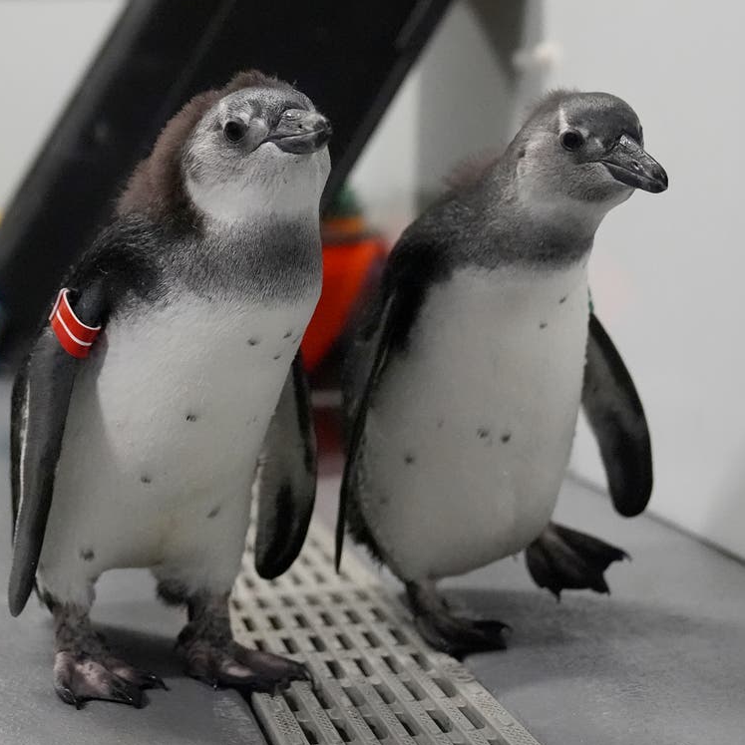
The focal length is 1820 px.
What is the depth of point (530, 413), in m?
1.21
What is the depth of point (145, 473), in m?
1.13
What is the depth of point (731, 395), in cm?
141.4
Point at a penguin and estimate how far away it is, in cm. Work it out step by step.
Location: (177, 392)
Edges: (105, 699), (253, 72)
Size in the image = √((253 − 105)² + (699 − 72)²) = 644 px
True size ≈ 39.4 cm
Depth = focal length × true size / size in the image = 1820 × 39.4 / 644 = 111.3 cm
